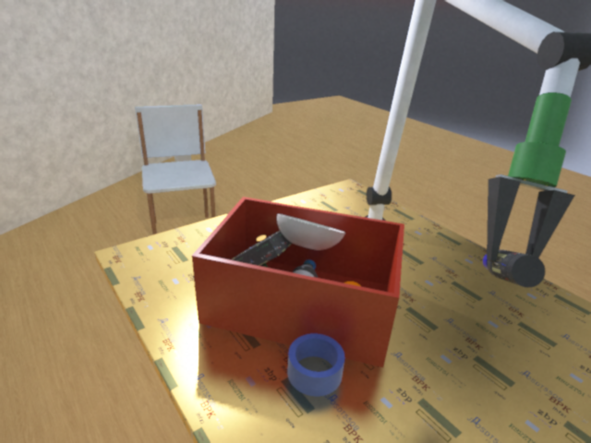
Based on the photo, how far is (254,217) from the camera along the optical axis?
986 mm

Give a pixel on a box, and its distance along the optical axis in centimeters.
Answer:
(264,250), 78.0 centimeters

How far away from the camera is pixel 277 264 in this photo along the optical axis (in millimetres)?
1029

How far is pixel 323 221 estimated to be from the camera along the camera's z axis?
941mm

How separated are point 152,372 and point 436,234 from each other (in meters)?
1.415

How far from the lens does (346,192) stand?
1.420 m

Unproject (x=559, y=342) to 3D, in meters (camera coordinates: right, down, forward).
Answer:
(0.546, 0.251, 0.844)

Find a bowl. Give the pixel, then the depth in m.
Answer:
(308, 233), 0.804 m

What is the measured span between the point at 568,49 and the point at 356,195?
856 millimetres

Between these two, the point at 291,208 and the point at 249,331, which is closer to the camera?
the point at 249,331

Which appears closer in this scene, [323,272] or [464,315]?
[464,315]

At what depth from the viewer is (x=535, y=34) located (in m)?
0.630

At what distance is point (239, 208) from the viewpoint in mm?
940

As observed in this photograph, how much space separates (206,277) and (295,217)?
0.273 m

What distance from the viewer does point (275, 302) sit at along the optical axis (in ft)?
2.489

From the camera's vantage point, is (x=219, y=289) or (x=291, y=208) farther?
(x=291, y=208)

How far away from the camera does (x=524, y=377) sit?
76.1 cm

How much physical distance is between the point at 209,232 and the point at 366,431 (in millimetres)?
685

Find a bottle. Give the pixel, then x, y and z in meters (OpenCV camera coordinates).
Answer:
(516,268), at (0.305, 0.064, 0.563)

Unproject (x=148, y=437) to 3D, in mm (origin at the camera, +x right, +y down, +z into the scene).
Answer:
(-577, 848, 1597)
